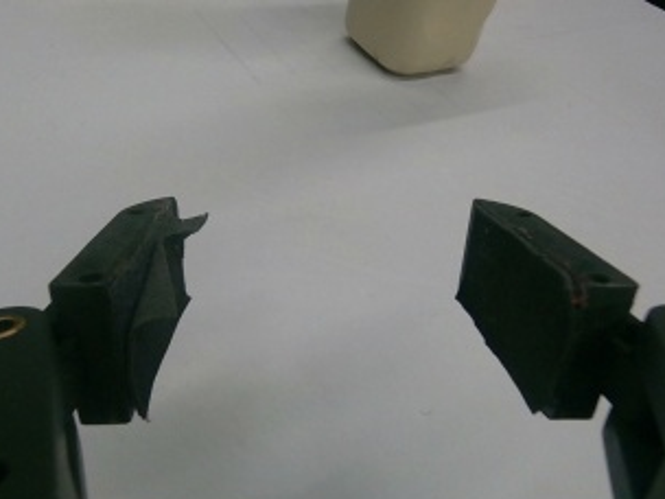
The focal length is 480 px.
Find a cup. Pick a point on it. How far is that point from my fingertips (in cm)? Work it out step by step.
Where the fingertips would meet: at (321, 242), depth: about 10.8 cm
Cup: at (418, 33), depth: about 31.0 cm
Forward = object depth - fingertip depth = 31.0 - 10.8 = 20.2 cm
Right of the fingertips: about 7.3 cm
Down from the fingertips: about -14.6 cm
Straight-line distance = sqrt(forward^2 + right^2 + down^2) = sqrt(20.2^2 + 7.3^2 + (-14.6)^2) = 26.0 cm
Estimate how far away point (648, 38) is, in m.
0.475
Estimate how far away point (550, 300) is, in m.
0.082
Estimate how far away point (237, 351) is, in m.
0.180
